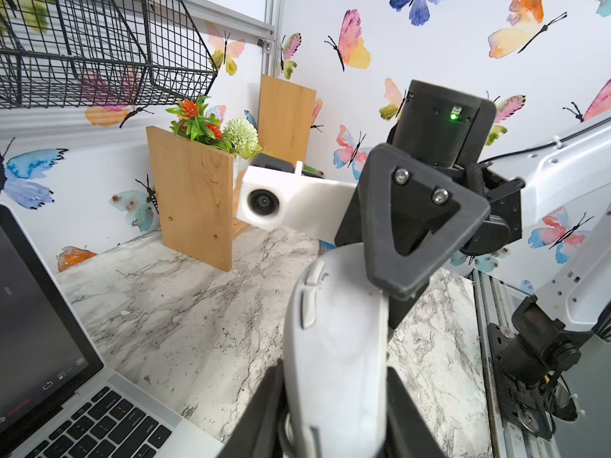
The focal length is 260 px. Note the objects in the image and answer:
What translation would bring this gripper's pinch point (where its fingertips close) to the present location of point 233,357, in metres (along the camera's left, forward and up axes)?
(0.111, 0.289, -0.124)

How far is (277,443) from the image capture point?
6.7 centimetres

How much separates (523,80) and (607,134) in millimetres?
439

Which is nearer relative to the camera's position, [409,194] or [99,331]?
[409,194]

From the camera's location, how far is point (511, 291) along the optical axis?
62.9cm

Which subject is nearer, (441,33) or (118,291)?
(118,291)

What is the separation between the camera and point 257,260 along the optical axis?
564 millimetres

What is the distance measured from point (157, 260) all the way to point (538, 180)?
57.1 centimetres

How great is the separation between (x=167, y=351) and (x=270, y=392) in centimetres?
36.8

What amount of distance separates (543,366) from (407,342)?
0.205 metres

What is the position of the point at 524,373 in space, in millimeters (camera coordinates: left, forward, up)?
(-365, 390, -224)

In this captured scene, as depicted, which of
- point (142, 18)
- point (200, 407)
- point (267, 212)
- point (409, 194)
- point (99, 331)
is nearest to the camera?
point (409, 194)

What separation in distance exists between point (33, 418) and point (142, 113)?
444mm

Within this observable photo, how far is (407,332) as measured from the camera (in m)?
0.473

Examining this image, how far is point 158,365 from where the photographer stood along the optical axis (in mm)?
359

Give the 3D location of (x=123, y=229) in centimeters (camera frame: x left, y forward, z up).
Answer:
(35.5, 54.1, -0.2)

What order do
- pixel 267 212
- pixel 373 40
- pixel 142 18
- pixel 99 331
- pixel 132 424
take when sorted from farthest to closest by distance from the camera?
1. pixel 373 40
2. pixel 142 18
3. pixel 99 331
4. pixel 132 424
5. pixel 267 212

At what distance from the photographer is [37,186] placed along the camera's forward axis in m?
0.416

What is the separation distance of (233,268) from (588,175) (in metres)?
0.517

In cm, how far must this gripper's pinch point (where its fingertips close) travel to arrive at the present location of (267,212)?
9.9

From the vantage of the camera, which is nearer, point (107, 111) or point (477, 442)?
point (477, 442)

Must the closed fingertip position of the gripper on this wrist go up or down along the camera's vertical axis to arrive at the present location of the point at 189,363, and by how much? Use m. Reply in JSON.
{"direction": "down", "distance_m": 0.121}

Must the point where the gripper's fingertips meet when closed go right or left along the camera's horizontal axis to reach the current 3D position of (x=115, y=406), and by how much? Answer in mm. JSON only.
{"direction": "left", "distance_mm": 222}

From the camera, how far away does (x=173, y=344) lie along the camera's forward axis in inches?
15.17

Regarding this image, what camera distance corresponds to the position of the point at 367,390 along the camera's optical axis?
62 millimetres

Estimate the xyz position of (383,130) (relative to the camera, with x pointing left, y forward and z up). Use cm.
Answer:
(-21.2, 67.7, 24.7)

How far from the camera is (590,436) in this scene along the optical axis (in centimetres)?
35.7
